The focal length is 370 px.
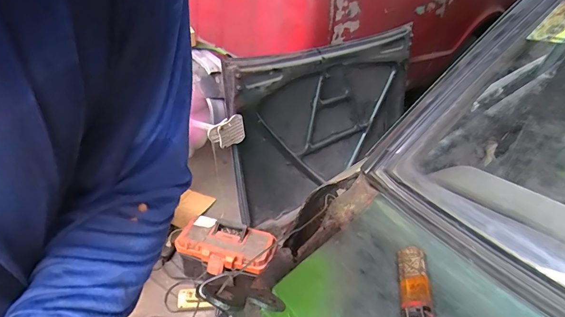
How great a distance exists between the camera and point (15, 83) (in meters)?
0.189

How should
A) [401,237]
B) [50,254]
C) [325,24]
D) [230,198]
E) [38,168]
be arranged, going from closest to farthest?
[38,168] → [50,254] → [401,237] → [325,24] → [230,198]

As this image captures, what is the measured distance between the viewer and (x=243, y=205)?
1.567 meters

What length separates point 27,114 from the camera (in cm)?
19.9

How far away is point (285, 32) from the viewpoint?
5.224 feet

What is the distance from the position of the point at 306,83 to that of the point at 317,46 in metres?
0.162

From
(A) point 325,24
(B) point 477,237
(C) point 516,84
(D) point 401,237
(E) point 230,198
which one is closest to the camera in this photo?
(B) point 477,237

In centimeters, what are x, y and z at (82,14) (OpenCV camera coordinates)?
(-11.2, -8.1, 20.6)

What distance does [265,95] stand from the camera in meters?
1.505

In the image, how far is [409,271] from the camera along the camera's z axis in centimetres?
33.2

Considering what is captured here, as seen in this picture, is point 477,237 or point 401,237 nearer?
point 477,237

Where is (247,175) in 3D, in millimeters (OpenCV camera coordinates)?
(-154, 75, 1613)

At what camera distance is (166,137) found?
319 mm

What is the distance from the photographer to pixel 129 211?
1.067 feet

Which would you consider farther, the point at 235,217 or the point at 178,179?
the point at 235,217

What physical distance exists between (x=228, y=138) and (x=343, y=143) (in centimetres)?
69.2

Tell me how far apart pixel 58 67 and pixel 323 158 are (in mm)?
1640

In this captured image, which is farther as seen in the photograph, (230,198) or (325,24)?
(230,198)

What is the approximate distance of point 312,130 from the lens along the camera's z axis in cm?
172.9

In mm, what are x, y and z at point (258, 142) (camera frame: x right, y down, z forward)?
(-104, -69, 1580)

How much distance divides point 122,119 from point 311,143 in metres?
1.481

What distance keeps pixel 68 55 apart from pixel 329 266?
279mm

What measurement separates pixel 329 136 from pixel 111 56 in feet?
5.145
